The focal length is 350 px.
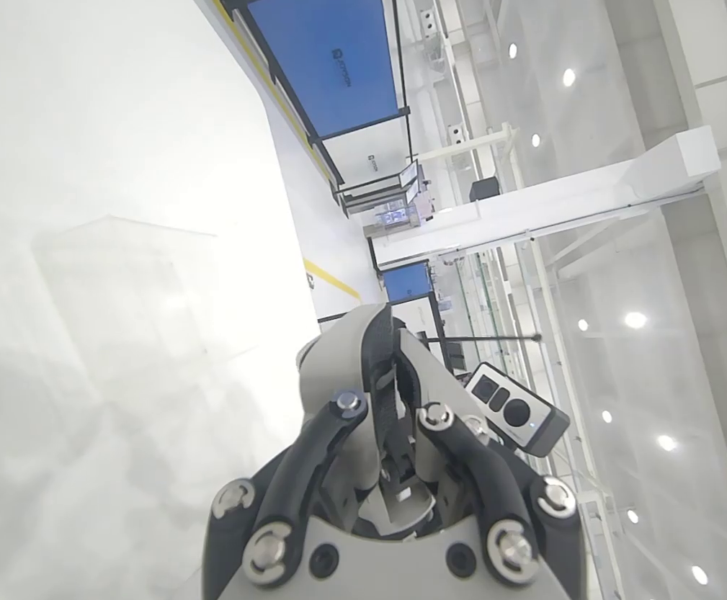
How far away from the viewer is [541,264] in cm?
464.9

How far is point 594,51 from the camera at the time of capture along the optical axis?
3.404 meters

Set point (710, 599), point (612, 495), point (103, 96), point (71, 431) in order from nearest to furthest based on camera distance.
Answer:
point (71, 431) → point (103, 96) → point (710, 599) → point (612, 495)

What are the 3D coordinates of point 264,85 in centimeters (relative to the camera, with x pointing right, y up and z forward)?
(-64.0, 139.5, 231.5)

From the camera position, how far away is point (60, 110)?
0.709ft

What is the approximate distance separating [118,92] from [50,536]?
0.289 metres

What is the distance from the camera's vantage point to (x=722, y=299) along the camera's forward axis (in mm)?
2641

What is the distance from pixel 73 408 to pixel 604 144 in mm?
4597

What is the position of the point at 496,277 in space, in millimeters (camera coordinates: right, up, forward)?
(2151, 351, 5077)

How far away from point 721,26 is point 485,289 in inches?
136.32

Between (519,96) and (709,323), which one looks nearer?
(709,323)

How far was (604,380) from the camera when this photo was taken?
3930 millimetres

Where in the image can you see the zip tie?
[484, 338]

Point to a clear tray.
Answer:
(117,273)

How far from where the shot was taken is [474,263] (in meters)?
5.088

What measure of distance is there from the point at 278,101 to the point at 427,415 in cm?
290.9

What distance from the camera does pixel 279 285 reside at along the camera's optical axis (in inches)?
17.27

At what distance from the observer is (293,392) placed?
1.275ft

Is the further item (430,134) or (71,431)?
(430,134)
